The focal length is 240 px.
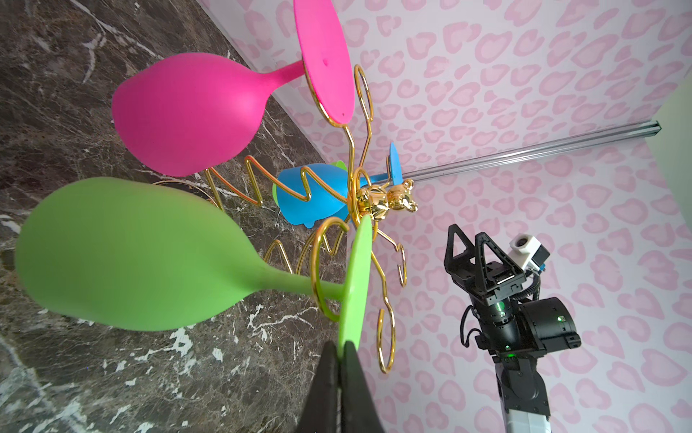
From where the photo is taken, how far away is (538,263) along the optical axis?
15.84 inches

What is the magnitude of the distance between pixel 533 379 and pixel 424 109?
61.8 centimetres

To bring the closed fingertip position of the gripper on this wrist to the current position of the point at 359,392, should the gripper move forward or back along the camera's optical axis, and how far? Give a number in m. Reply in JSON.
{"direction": "back", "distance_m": 0.027}

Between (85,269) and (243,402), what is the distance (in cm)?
41.9

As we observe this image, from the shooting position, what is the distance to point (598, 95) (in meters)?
0.643

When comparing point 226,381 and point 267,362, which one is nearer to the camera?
point 226,381

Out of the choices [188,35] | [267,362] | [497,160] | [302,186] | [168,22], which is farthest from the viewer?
[497,160]

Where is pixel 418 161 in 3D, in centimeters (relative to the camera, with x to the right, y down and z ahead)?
(30.6, -19.4, 90.5)

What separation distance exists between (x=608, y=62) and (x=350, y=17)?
2.026ft

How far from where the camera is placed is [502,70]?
594mm

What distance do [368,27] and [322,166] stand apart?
1.186 feet

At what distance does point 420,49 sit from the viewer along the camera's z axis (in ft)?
1.814

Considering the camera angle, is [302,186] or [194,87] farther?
[302,186]

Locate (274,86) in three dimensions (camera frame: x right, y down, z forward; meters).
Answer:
(-0.046, -0.090, 0.179)

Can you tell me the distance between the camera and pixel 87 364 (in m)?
0.252

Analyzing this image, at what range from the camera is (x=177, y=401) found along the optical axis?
32.6 cm

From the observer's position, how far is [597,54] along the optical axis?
1.820ft

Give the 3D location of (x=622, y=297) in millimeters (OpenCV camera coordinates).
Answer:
(753, 199, 635)

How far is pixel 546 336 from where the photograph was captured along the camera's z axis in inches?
14.92

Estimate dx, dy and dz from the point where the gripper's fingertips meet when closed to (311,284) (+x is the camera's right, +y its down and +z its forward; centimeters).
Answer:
(-1.0, -2.4, 0.9)

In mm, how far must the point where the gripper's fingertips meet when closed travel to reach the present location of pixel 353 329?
12

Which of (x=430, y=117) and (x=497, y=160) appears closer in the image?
(x=430, y=117)

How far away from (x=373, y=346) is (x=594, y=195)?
817mm

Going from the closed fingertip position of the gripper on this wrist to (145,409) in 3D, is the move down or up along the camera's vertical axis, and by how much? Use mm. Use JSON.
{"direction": "down", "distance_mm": 168}

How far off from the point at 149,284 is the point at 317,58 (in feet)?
0.455

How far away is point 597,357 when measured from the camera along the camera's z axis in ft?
2.029

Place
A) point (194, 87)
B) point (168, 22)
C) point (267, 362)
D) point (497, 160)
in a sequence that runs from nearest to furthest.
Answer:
point (194, 87) → point (168, 22) → point (267, 362) → point (497, 160)
